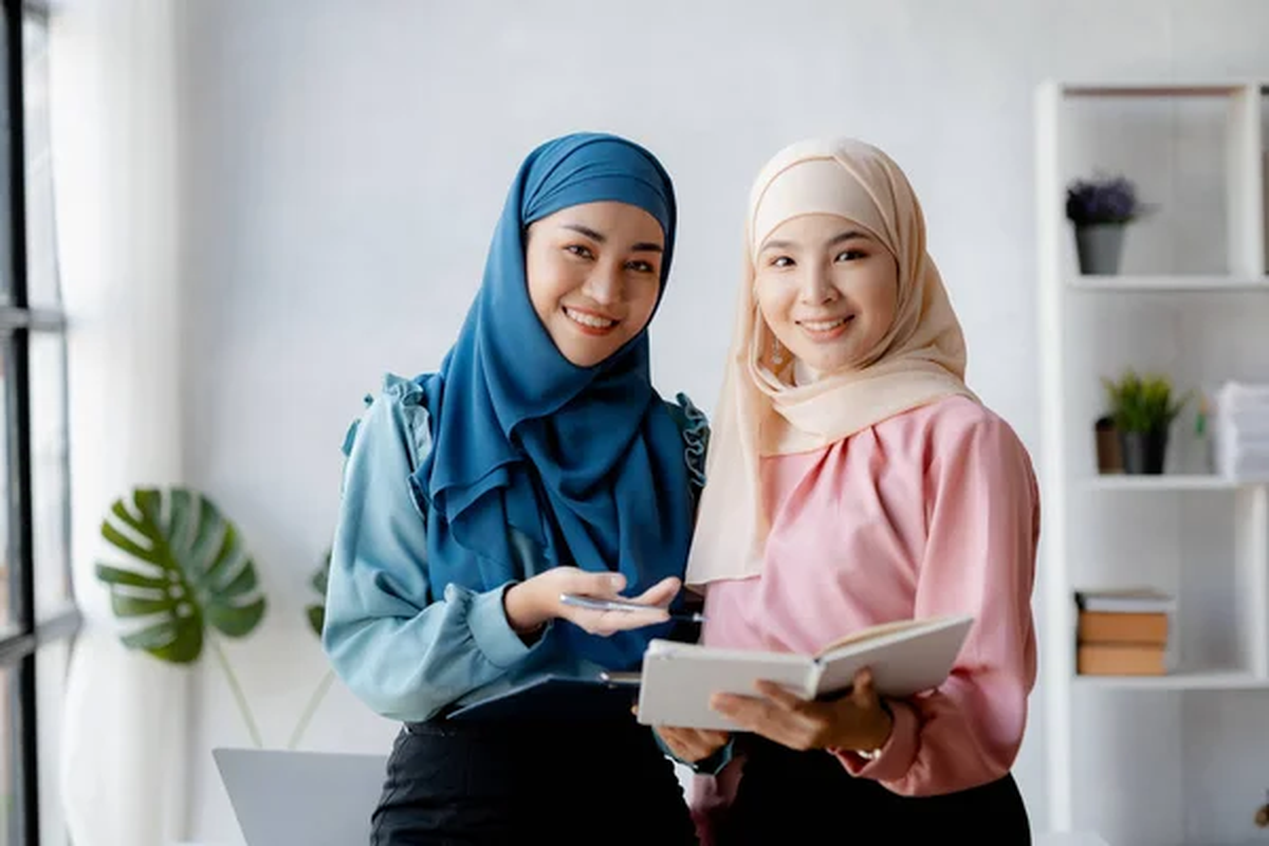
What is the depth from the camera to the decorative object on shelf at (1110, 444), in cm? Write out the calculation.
Opposite edges: (1106, 415), (1111, 474)
True size parallel to the image plane: about 14.8 cm
Size in the image = sqrt((1111 - 1106)^2 + (474 - 415)^2) = 59 px
Focal length: about 1480 px
Depth = focal length * true size / size in the image = 1480 * 14.8 / 59 = 371.3 cm
